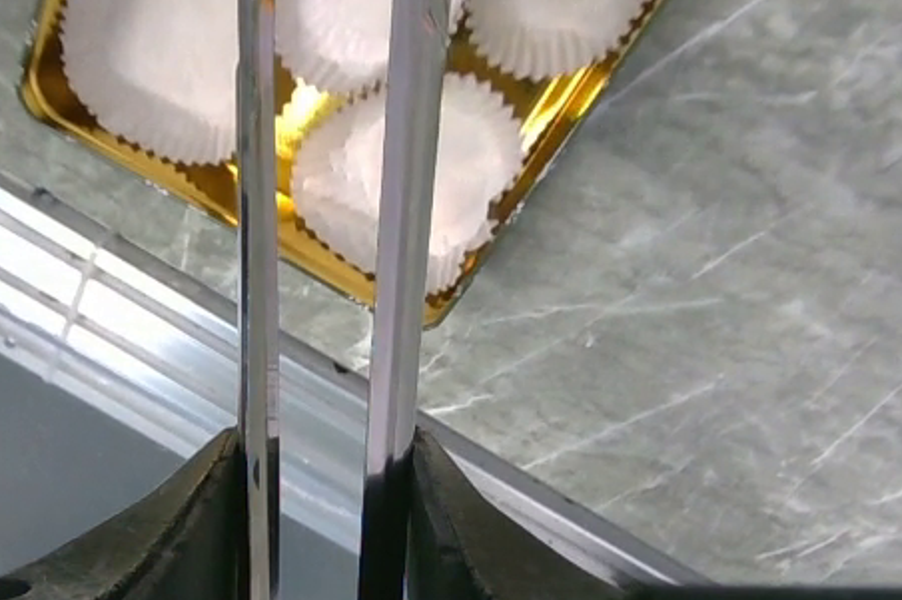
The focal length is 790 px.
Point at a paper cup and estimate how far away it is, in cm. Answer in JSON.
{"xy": [148, 16], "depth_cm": 27.9}
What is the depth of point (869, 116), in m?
0.264
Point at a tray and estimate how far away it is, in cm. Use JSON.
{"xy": [551, 106], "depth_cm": 25.7}
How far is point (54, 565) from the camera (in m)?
0.085
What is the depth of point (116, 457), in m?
0.423
